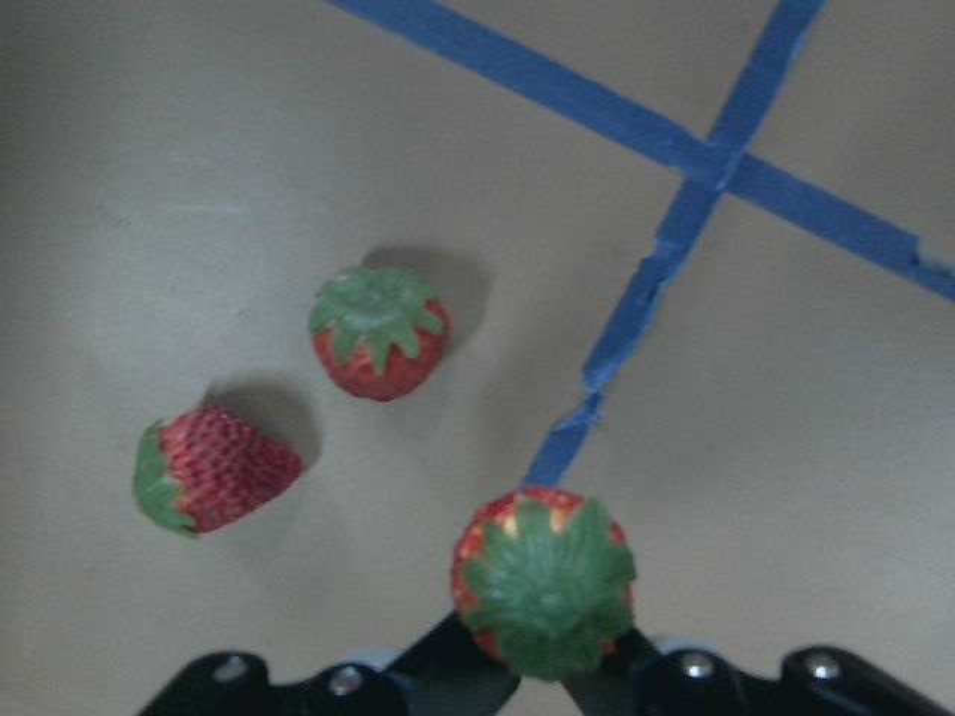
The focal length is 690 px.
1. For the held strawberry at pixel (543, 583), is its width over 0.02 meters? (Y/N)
Y
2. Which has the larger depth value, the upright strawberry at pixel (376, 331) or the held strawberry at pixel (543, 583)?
the upright strawberry
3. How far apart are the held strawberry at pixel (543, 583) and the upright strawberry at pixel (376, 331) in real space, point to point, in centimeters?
~6.4 centimeters
